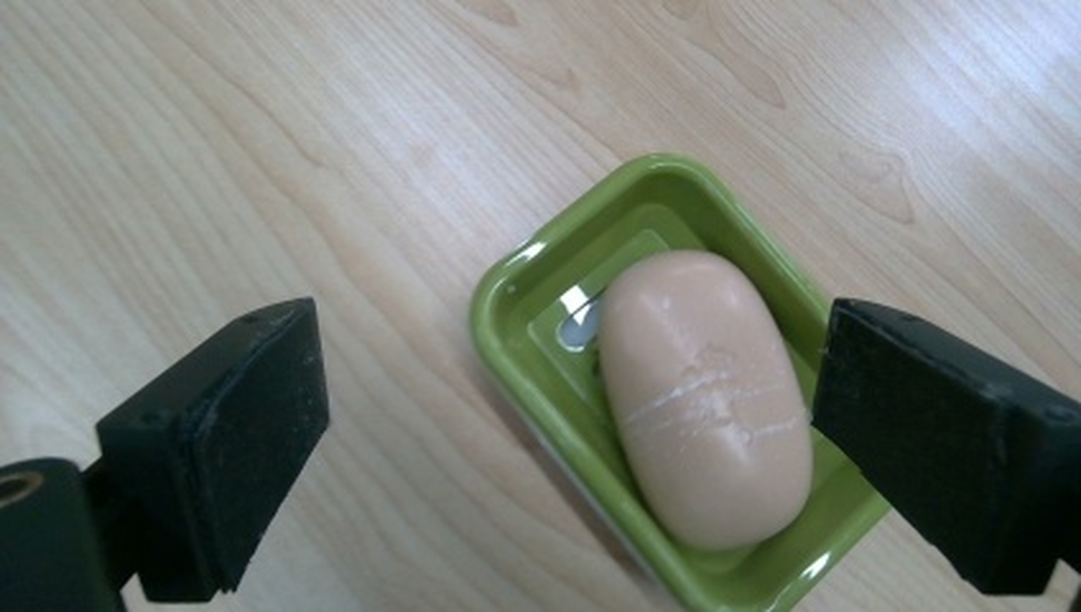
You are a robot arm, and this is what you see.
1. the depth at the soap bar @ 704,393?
Around 159 millimeters.
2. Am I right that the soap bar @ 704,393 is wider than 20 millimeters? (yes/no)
yes
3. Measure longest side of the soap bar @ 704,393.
around 91 millimeters
